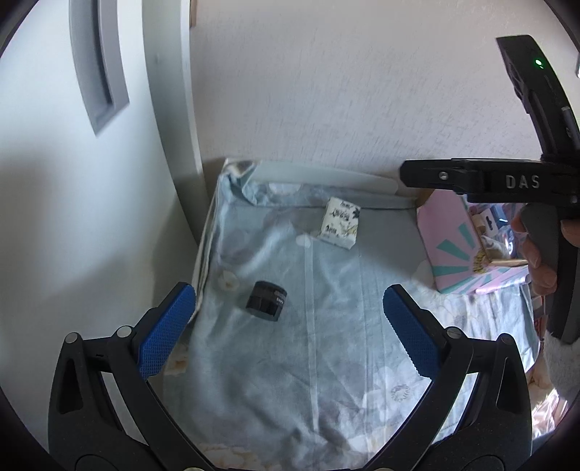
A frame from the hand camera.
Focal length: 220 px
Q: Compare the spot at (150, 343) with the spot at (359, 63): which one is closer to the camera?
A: the spot at (150, 343)
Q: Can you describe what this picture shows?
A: A gripper with blue-padded fingers is held over a cloth-covered surface with a small black cylinder and a pale packet on it, beside a pink box and a textured pale wall.
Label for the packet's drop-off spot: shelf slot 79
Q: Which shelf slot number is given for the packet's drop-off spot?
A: Slot 79
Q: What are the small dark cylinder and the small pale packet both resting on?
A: A grey-blue cloth
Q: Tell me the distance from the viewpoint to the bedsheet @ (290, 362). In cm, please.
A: 20.6 cm
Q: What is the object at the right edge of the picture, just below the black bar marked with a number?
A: It is a pink box with an open top and small items inside.
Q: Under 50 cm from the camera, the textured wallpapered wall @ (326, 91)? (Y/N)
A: Y
